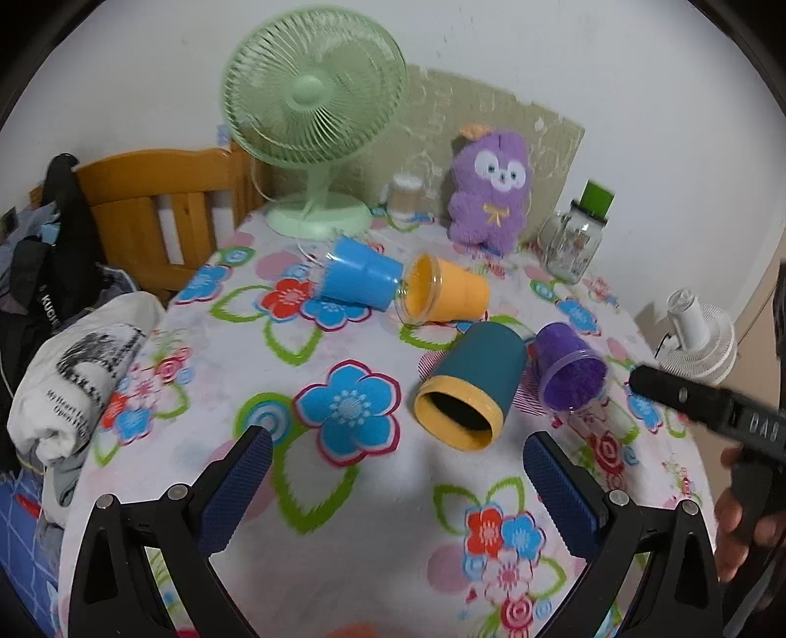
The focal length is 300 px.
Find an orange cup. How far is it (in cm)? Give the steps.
Position in the image: (437, 291)
Opposite edges: (435, 321), (454, 263)
Span in the image = sqrt((454 - 435)**2 + (321 - 263)**2) = 61 px
Physical span ~ 6.0 cm
Depth = focal length * physical span / span in the image = 300 * 6.0 / 61 = 29.5 cm
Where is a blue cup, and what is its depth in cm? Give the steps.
Position in the image: (358, 275)
Opposite edges: (324, 264), (398, 288)
Span in the image = sqrt((398 - 324)**2 + (288 - 264)**2) = 78 px
Physical span ~ 7.5 cm
Depth = focal length * physical span / span in the image = 300 * 7.5 / 78 = 28.8 cm
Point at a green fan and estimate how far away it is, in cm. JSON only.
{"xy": [318, 87], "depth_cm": 22.1}
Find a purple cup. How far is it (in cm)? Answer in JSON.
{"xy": [571, 382], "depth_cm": 26.8}
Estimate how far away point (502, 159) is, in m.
0.40
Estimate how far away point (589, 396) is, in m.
0.25
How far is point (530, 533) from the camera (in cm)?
17.8
